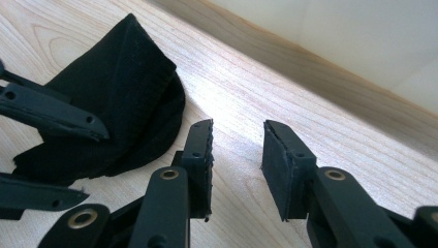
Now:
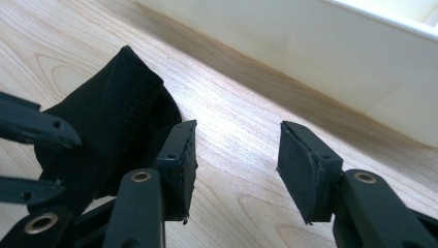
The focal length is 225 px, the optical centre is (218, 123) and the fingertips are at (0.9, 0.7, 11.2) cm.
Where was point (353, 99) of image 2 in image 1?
[379, 74]
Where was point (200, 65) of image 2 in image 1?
[207, 38]
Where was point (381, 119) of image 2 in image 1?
[411, 97]
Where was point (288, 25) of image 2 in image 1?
out of view
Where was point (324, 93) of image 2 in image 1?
[345, 68]
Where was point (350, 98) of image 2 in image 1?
[376, 73]
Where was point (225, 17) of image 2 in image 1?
out of view
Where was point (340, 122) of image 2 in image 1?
[361, 101]
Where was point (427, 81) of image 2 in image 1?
out of view
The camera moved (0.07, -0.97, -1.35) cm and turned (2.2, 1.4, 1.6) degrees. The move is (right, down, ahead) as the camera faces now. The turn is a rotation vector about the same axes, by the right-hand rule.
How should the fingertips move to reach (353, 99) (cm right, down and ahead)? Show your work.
In image 1: (379, 74)
Lens distortion: small
Corrected for the turn = (379, 74) rotated by (-2.2, -1.4, -1.6) degrees = (368, 79)
Shift in y = 79 - 99 = -20 px
Pixels from centre = 79 - 123 = -44 px
Depth = (focal length * move down - pixels from centre * move ahead) / shift = (225 * (-0.97) - (-44) * (-1.35)) / (-20) = (-218.25 - 59.4) / (-20) = -277.65 / (-20) = 13.9 cm
Right of the camera = (x - centre x) * depth / focal length = (353 - 218) * 13.9 / 225 = 8.3 cm
Down from the camera = (y - centre y) * depth / focal length = (99 - 123) * 13.9 / 225 = -1.5 cm
Offset = (right, down, depth) - fingertips = (8.3, -1.5, 13.9) - (0.9, 0.7, 11.2) = (7.4, -2.2, 2.7) cm
Between the fingers? no
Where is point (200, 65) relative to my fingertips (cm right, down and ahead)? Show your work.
In image 1: (207, 38)
Lens distortion: small
Corrected for the turn = (207, 38) rotated by (-2.2, -1.4, -1.6) degrees = (199, 48)
Shift in y = 48 - 65 = -17 px
Pixels from centre = 48 - 123 = -75 px
Depth = (focal length * move down - pixels from centre * move ahead) / shift = (225 * (-0.97) - (-75) * (-1.35)) / (-17) = (-218.25 - 101.25) / (-17) = -319.5 / (-17) = 18.8 cm
Right of the camera = (x - centre x) * depth / focal length = (200 - 218) * 18.8 / 225 = -1.5 cm
Down from the camera = (y - centre y) * depth / focal length = (65 - 123) * 18.8 / 225 = -4.8 cm
Offset = (right, down, depth) - fingertips = (-1.5, -4.8, 18.8) - (0.9, 0.7, 11.2) = (-2.4, -5.5, 7.6) cm
Between the fingers? no
